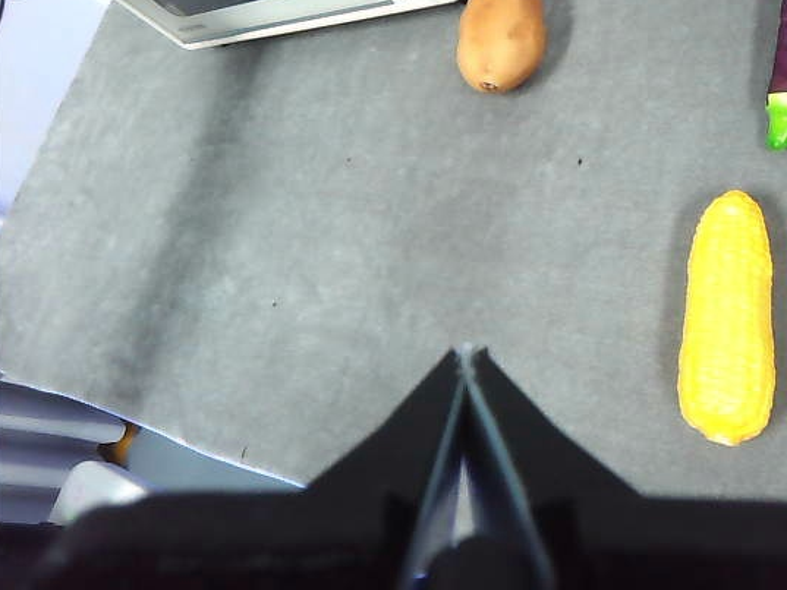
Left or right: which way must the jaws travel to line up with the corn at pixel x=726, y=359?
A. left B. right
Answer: B
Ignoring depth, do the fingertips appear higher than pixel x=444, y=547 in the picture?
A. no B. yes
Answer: B
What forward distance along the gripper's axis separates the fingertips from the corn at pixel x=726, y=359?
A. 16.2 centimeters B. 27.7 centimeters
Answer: A
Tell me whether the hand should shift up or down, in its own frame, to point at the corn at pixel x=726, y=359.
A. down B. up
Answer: A
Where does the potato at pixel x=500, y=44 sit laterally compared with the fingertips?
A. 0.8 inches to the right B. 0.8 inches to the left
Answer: A
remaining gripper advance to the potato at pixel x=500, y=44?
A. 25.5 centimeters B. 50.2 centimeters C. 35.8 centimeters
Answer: C
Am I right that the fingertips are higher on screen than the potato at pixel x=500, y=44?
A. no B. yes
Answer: A
